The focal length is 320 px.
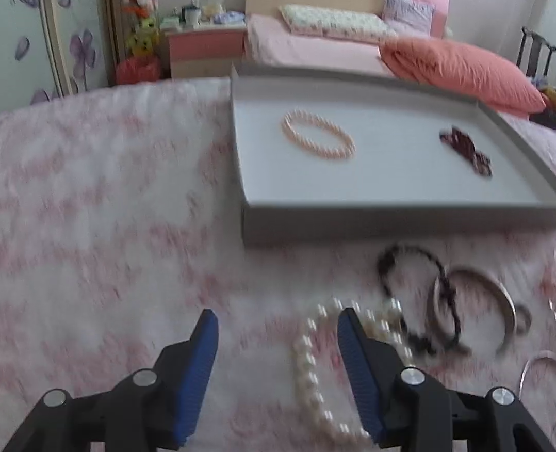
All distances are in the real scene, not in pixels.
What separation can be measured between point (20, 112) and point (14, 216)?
22.7 centimetres

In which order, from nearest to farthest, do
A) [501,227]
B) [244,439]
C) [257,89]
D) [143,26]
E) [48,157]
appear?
1. [244,439]
2. [501,227]
3. [48,157]
4. [257,89]
5. [143,26]

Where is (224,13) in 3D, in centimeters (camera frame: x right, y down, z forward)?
(-32.5, -130.2, 160.5)

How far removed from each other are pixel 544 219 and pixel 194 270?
0.292 meters

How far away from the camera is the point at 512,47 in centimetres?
205.7

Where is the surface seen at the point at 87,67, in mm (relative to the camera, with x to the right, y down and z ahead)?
(-1014, -863, 1320)

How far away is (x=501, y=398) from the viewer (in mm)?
60

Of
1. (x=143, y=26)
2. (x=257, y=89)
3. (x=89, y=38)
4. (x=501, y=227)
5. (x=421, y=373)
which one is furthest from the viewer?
(x=143, y=26)

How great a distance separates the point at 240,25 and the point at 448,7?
5.587 feet

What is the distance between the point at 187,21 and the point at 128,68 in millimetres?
437

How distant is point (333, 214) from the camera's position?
0.553 feet

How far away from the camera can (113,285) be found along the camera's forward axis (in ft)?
0.516

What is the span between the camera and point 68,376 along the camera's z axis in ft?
0.389

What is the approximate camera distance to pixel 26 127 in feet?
0.877

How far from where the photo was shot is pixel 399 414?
6.4 cm

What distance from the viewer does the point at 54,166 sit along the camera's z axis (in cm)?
22.1

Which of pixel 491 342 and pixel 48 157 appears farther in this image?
pixel 48 157

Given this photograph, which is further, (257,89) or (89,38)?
(89,38)

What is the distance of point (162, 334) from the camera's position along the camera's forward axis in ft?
0.468

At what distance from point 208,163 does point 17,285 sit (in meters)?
0.163

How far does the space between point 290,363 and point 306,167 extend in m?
0.146

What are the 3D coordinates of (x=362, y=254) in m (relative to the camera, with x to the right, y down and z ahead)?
(0.052, 0.017, 0.188)

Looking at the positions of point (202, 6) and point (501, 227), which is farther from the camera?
point (202, 6)
